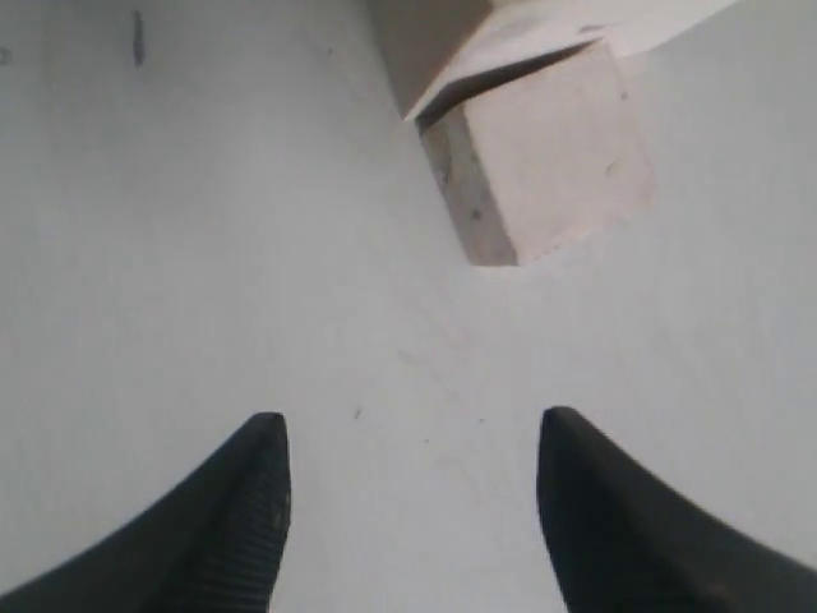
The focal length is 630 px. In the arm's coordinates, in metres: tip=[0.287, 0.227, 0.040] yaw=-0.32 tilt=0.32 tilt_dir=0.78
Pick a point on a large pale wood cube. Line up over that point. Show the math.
Large pale wood cube: pixel (438, 44)
Going straight down, the gripper lands at: (377, 383)
Gap right in the picture ≈ 0.006 m
Gap up in the picture ≈ 0.082 m
Picture right, in the arm's axes = (cos(yaw), sin(yaw)) = (cos(-0.32), sin(-0.32)) = (0.949, -0.315)
Picture up, in the arm's axes = (-sin(yaw), cos(yaw)) = (0.315, 0.949)
Move = gap right × picture right + gap up × picture up = 0.006 × (0.949, -0.315) + 0.082 × (0.315, 0.949) = (0.032, 0.076) m
Target = tip + move = (0.287, 0.227) + (0.032, 0.076) = (0.319, 0.303) m
Distance to move = √(0.032² + 0.076²) = 0.082 m
Lined up before moving (within 0.02 m)? 0.082 ≥ 0.02, so no
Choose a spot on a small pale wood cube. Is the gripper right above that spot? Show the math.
Small pale wood cube: pixel (540, 160)
Going straight down, the gripper lands at: (377, 383)
Gap right in the picture ≈ 0.032 m
Gap up in the picture ≈ 0.060 m
Picture right, in the arm's axes = (cos(yaw), sin(yaw)) = (cos(-0.32), sin(-0.32)) = (0.949, -0.315)
Picture up, in the arm's axes = (-sin(yaw), cos(yaw)) = (0.315, 0.949)
Move = gap right × picture right + gap up × picture up = 0.032 × (0.949, -0.315) + 0.060 × (0.315, 0.949) = (0.049, 0.047) m
Target = tip + move = (0.287, 0.227) + (0.049, 0.047) = (0.336, 0.274) m
Distance to move = √(0.049² + 0.047²) = 0.068 m
Lined up (within 0.02 m)? 0.068 ≥ 0.02, so no
